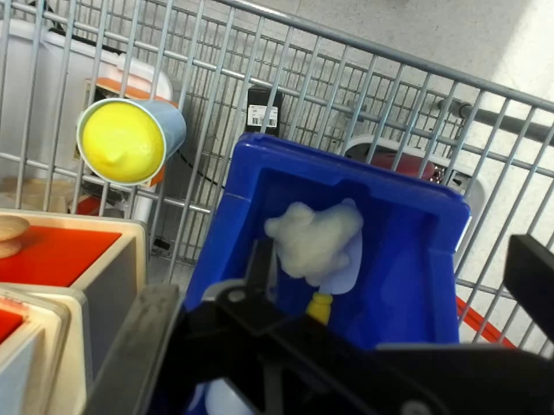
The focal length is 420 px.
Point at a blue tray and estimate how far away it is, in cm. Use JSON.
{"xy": [397, 306], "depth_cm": 27.2}
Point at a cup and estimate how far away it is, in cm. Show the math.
Position in the image: (130, 131)
Opposite edges: (128, 185), (133, 99)
Size in the image = √((133 − 128)² + (185 − 99)²) = 86 px
Real size ≈ 4.8 cm
Distance = focal length × real size / size in the image = 420 × 4.8 / 86 = 23.4 cm
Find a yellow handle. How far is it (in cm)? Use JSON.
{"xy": [320, 304], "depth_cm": 32.4}
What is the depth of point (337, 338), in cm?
9.0
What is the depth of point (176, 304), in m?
0.110
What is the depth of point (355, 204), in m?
0.296
